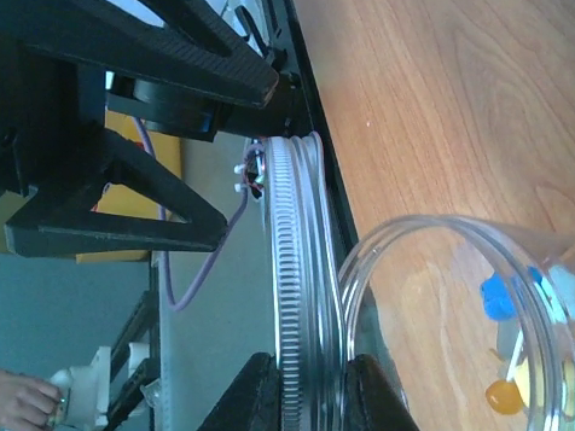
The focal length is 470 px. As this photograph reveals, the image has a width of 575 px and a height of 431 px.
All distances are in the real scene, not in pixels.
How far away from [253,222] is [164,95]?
0.571 feet

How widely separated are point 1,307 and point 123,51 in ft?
10.638

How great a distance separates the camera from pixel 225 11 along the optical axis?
664 millimetres

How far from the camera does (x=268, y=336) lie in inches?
16.82

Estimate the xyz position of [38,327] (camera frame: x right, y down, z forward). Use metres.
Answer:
(-1.478, 0.667, 2.866)

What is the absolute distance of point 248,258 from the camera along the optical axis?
0.484 metres

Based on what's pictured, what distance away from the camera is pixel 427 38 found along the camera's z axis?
0.932 ft

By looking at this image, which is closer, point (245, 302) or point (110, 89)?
point (110, 89)

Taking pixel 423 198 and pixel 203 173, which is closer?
pixel 423 198

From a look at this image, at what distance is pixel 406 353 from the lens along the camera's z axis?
267mm

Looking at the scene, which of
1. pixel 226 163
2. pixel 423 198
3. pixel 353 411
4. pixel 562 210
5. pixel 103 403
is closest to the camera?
pixel 353 411

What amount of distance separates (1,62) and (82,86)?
47 millimetres

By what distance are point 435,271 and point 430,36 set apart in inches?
5.58

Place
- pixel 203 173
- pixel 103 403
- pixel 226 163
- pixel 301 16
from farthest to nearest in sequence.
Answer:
pixel 103 403 → pixel 203 173 → pixel 226 163 → pixel 301 16

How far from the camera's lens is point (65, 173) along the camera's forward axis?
19.6 centimetres

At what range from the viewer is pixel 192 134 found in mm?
372

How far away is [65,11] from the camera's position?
11.6cm

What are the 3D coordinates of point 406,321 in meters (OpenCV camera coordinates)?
(0.069, 0.061, 0.270)

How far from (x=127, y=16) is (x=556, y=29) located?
18.8cm

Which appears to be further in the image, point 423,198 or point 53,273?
point 53,273

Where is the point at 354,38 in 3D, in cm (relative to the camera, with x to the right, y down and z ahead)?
(5.1, -13.5, 35.5)

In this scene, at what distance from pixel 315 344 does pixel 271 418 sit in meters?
0.014

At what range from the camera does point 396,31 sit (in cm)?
31.1
